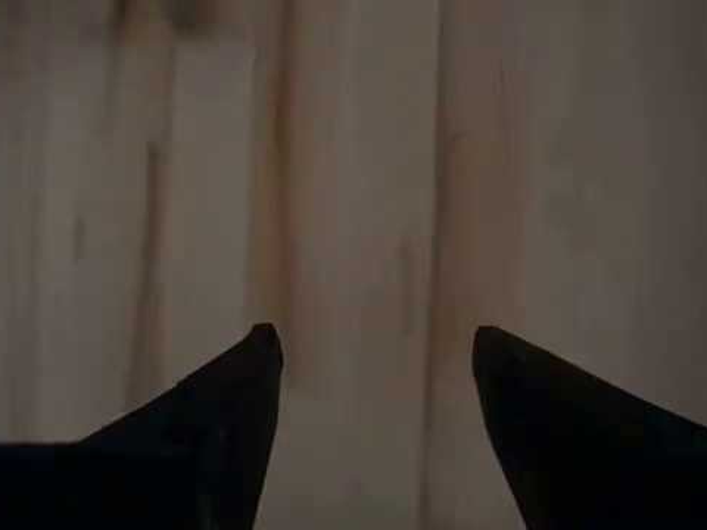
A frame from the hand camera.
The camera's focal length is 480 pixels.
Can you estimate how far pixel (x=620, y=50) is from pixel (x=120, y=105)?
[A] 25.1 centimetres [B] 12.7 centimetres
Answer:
A
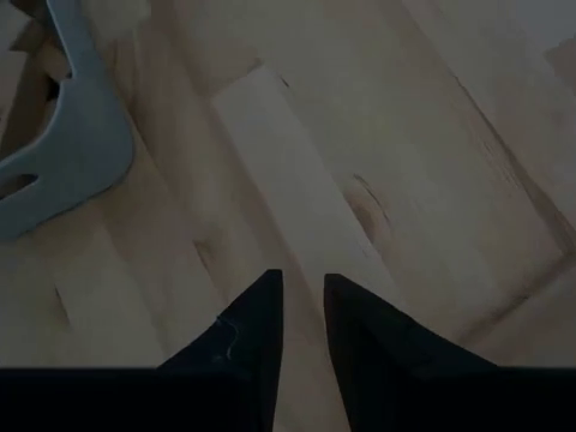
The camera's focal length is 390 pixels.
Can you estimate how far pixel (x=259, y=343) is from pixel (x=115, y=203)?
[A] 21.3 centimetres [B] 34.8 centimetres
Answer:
A
